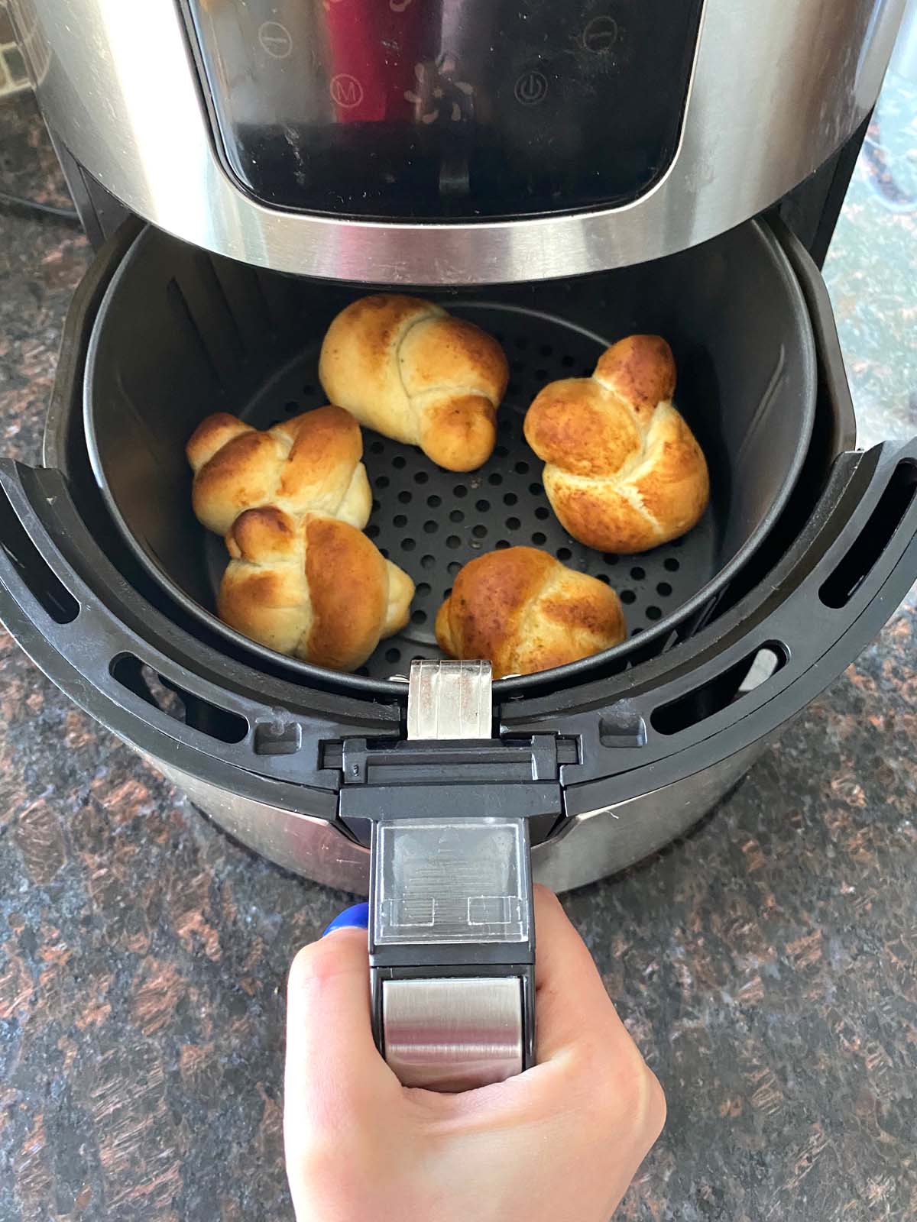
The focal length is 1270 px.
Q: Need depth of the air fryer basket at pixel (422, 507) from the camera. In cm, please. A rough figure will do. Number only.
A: 43
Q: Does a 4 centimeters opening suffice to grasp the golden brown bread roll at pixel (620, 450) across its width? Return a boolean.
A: false
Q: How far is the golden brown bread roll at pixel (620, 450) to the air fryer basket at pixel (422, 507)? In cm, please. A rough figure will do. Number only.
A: 7
